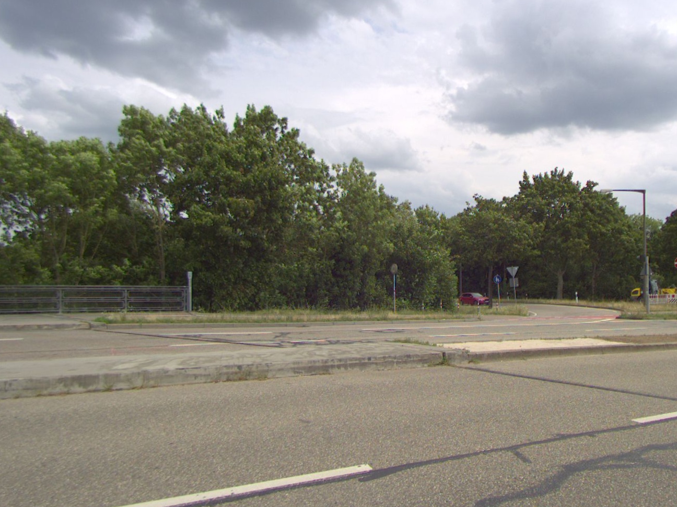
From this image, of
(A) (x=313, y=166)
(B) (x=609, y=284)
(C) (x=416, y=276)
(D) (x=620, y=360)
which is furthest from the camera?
(B) (x=609, y=284)

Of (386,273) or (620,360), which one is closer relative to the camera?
(620,360)

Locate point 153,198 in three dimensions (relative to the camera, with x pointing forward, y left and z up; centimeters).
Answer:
(2700, 913, 264)

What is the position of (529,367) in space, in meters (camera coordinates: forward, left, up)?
(7.80, -3.01, -1.73)

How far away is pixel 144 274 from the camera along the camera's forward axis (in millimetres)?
23710

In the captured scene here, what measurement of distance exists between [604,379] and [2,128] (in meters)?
24.9

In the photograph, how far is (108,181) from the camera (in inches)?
835

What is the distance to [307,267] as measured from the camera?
1064 inches

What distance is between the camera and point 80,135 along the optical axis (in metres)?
21.6

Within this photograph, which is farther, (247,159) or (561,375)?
(247,159)

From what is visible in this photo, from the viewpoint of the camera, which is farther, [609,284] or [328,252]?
[609,284]

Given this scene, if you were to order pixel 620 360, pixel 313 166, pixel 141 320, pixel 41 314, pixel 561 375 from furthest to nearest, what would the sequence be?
pixel 313 166 → pixel 41 314 → pixel 141 320 → pixel 620 360 → pixel 561 375

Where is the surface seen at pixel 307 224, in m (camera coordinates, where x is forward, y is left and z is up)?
(24.57, 1.40, 1.30)

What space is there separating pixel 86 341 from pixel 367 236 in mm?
16124

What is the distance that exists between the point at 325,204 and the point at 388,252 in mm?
6969

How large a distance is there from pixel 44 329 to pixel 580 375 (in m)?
15.4

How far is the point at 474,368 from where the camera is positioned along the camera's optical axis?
768 cm

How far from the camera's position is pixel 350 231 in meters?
26.0

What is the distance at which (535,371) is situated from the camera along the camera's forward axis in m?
7.50

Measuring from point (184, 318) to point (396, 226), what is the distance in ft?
57.6

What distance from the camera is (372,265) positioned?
1394 inches

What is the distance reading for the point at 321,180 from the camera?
2909 cm

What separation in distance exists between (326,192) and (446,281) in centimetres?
1326
